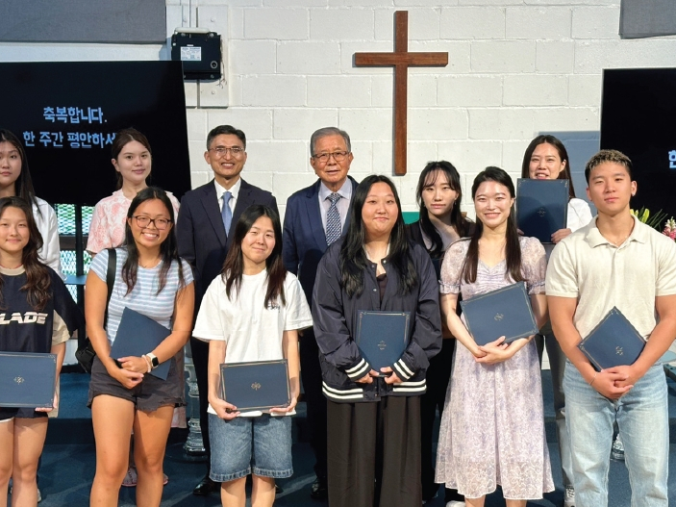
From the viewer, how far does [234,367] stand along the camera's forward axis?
2.69 m

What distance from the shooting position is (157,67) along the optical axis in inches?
159

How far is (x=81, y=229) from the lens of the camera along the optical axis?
14.3ft

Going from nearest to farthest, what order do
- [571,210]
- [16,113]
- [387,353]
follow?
1. [387,353]
2. [571,210]
3. [16,113]

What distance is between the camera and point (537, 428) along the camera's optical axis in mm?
2825

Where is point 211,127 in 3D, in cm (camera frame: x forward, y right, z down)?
(469, -77, -76)

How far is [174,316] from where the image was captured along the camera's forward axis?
291 centimetres

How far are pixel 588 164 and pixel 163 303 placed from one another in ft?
5.28

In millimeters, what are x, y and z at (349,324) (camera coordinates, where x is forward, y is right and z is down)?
(2833, 42, 259)

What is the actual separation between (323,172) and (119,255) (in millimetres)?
952

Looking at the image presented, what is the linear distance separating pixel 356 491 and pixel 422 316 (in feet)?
2.26

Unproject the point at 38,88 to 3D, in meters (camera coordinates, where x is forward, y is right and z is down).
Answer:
(4.08, -1.59, -0.87)

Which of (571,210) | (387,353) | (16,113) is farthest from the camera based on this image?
(16,113)

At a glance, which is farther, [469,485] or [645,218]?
[645,218]

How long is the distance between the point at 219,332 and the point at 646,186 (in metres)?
2.67

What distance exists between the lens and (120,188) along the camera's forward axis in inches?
148

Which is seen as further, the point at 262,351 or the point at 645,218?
the point at 645,218

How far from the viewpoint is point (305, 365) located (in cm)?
340

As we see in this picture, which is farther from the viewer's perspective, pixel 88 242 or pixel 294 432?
pixel 294 432

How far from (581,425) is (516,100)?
8.44ft

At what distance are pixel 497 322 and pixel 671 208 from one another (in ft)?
6.89

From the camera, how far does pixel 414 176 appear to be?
188 inches

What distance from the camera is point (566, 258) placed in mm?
2703
